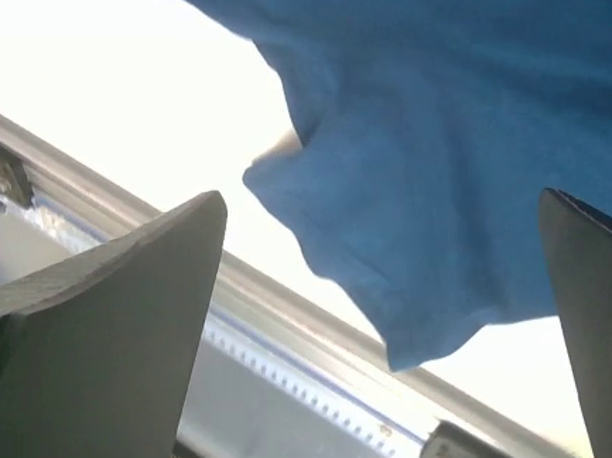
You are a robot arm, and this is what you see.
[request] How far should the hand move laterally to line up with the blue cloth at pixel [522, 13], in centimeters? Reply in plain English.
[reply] The left/right displacement of the blue cloth at pixel [522, 13] relative to the tool tip is 4.8 cm to the right.
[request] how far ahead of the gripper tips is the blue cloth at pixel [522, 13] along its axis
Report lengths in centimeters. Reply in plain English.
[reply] The approach depth from the fingertips to the blue cloth at pixel [522, 13] is about 6.8 cm.
